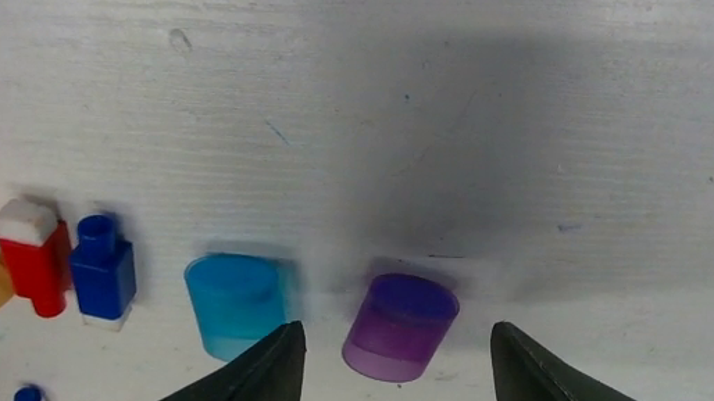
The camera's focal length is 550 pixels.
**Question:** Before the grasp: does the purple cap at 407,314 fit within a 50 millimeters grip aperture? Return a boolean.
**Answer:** true

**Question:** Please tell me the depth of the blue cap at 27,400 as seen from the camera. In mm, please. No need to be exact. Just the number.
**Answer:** 209

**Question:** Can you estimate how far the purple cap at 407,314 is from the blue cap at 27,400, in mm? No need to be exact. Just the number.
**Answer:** 165

